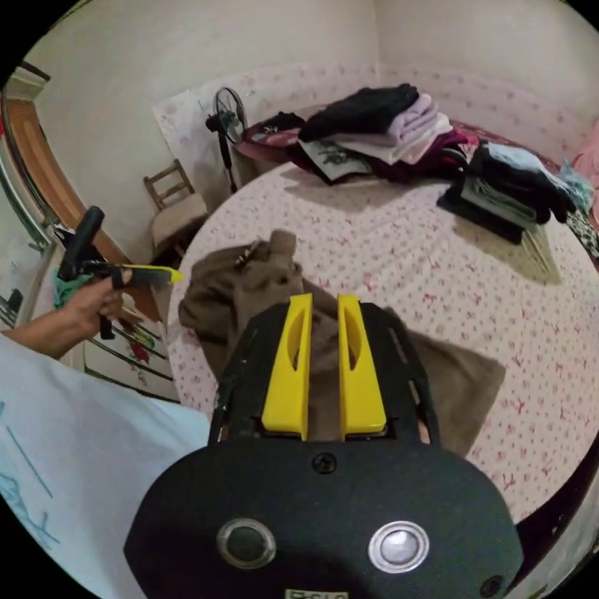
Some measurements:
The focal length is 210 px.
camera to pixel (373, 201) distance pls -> I'd estimate 54.7 centimeters.
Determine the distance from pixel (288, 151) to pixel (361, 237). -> It comes to 50.0 centimeters.
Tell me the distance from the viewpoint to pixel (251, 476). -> 4.3 centimeters.
